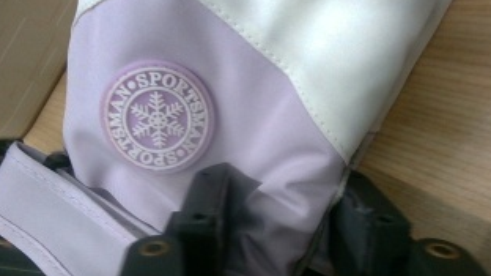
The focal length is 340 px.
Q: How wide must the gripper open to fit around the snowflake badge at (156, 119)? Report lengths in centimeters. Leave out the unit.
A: 3
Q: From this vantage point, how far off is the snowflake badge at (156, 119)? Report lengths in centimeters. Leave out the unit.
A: 10
